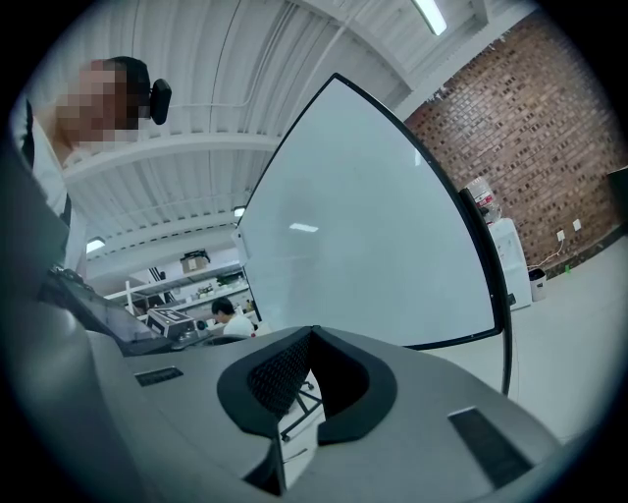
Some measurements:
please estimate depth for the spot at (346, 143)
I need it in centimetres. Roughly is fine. Around 43 centimetres.
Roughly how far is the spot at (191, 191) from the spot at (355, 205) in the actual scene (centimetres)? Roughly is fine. Around 268 centimetres.
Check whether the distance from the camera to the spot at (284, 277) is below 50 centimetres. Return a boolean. false
